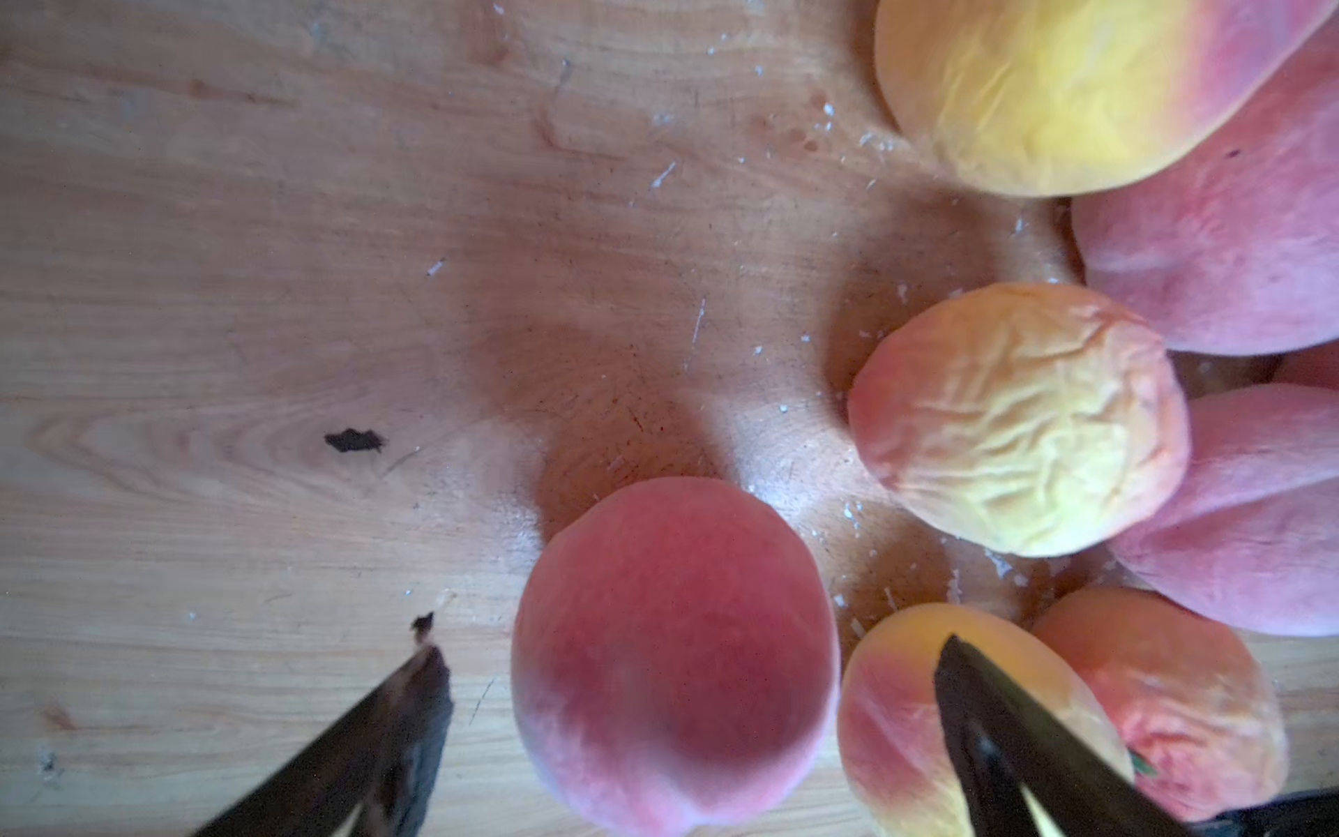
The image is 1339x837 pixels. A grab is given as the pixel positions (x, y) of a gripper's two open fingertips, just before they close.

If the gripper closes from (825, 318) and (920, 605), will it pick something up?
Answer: No

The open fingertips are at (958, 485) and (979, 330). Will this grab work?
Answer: No

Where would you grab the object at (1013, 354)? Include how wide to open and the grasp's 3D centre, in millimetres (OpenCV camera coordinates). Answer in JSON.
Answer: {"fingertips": [[928, 563], [1065, 234]], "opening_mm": 89, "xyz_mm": [86, 1, 128]}

